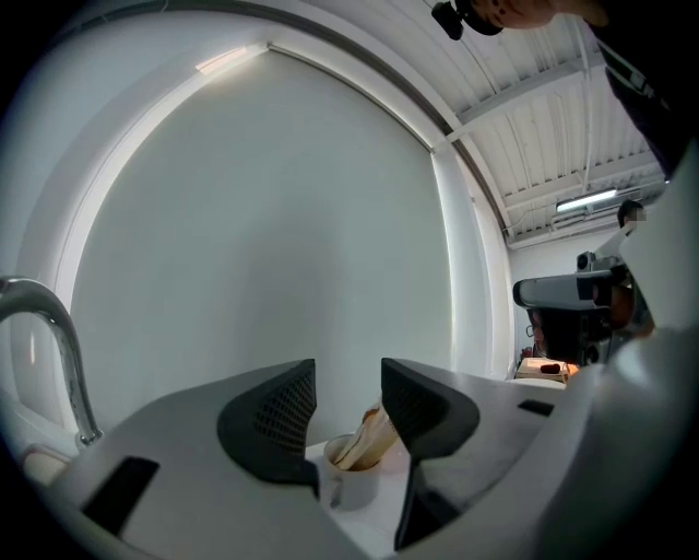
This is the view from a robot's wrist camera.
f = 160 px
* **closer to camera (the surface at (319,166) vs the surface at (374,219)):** The surface at (319,166).
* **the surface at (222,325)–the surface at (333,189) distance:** 50.5 cm.
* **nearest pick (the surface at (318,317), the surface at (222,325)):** The surface at (222,325).
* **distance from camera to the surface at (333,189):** 51.4 cm.
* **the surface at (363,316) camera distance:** 49.8 cm.
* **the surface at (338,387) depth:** 40.3 cm.
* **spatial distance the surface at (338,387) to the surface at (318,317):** 20.3 cm.
